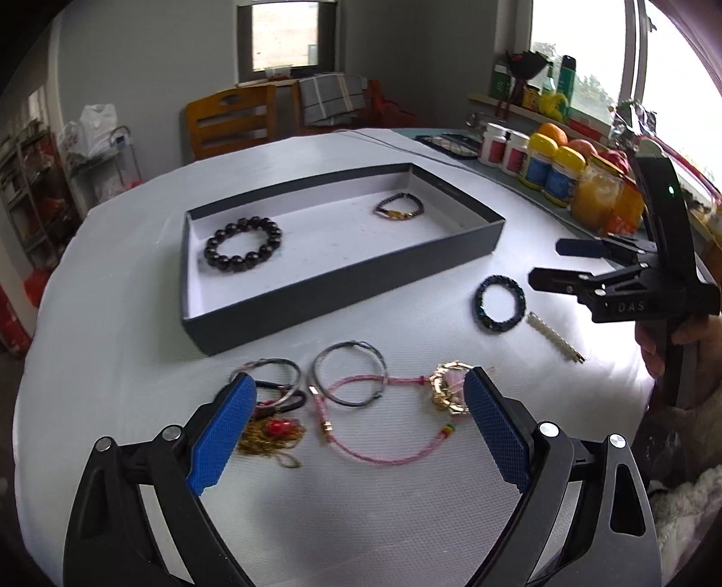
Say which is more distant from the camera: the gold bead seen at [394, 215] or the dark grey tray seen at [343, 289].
That would be the gold bead.

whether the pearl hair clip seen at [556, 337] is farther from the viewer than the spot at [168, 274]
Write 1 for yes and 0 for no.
0

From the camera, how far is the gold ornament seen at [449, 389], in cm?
Depth: 16.0 cm.

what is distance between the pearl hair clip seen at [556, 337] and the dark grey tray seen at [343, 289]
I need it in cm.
roughly 18.4 cm

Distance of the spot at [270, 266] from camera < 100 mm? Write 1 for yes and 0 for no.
0

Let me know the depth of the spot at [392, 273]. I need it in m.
I'd say 0.212 m.

